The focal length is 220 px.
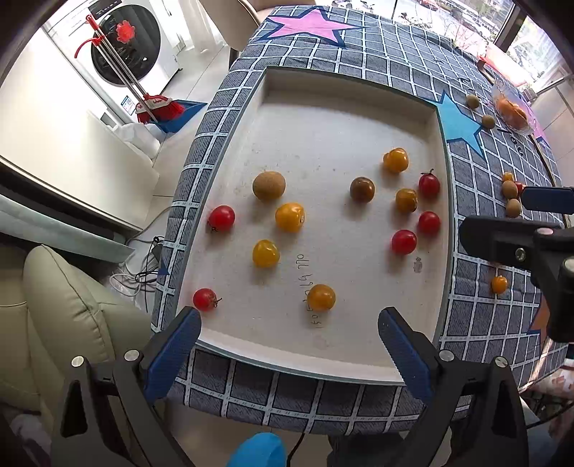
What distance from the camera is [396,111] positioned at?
0.699 ft

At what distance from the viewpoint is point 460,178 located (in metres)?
0.20

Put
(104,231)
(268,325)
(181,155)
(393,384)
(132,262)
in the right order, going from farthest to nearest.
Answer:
(181,155) > (132,262) > (104,231) > (268,325) > (393,384)

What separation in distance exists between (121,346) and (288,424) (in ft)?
1.37

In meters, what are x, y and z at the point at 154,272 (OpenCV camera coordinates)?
(-0.531, 0.110, 0.753)

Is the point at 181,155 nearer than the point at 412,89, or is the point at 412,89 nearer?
the point at 412,89

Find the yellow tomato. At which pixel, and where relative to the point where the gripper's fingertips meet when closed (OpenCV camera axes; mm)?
(265,253), offset (-18, -28, 40)

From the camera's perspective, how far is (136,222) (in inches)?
29.89

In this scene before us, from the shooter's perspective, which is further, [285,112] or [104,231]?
[104,231]

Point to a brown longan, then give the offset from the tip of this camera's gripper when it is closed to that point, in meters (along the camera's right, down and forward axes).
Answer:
[268,185], offset (-0.016, -0.083, 0.045)

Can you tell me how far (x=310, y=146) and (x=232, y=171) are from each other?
8.2 cm

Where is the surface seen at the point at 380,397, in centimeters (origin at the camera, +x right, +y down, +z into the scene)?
(8.6, 14.3, 15.9)

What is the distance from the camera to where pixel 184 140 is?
2.892ft

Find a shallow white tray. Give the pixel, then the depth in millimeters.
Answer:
[344,118], 215 millimeters

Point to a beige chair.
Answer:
(71, 305)

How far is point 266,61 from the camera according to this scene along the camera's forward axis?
242 millimetres

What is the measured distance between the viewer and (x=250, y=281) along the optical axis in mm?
184

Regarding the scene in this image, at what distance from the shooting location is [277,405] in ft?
0.53

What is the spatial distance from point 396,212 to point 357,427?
0.21 meters

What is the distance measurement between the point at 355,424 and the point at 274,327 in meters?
0.13

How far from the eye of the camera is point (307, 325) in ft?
0.58
